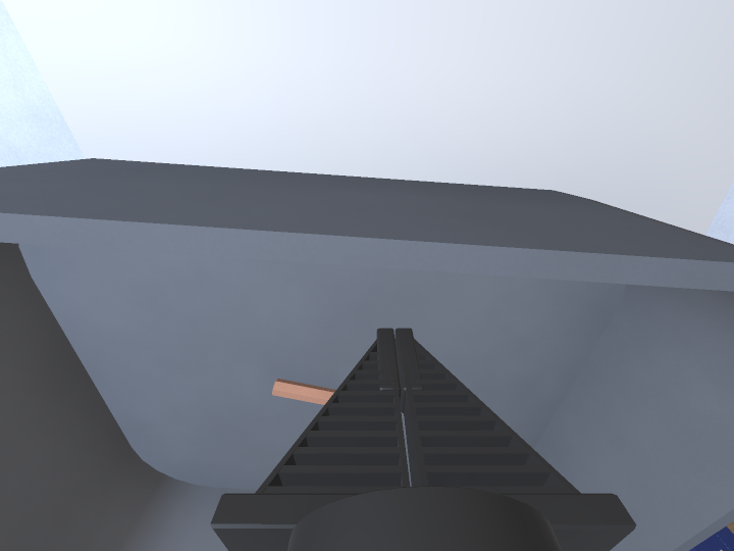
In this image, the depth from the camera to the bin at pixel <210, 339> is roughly 15.0 centimeters.
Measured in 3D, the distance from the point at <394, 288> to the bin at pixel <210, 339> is 10.5 centimeters.
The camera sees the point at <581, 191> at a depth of 11.1 centimeters.
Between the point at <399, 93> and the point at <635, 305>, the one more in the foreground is the point at <399, 93>.
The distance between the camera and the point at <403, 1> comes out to 8.6 centimeters.
